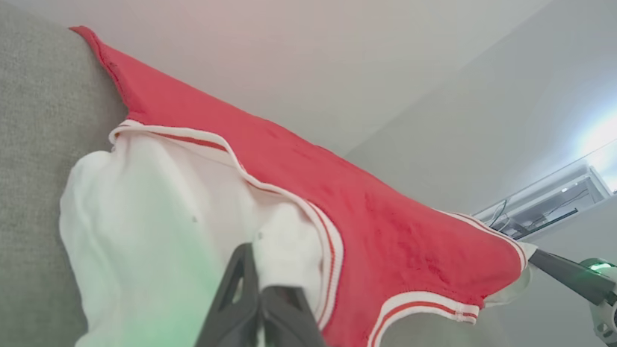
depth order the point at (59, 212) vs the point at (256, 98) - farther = the point at (256, 98)
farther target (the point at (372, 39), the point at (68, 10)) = the point at (372, 39)
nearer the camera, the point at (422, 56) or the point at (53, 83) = the point at (53, 83)
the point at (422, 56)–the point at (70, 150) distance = 0.574 metres
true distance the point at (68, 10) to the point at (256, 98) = 0.280 metres
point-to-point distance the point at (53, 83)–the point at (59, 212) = 0.096 metres
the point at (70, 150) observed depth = 0.186 metres
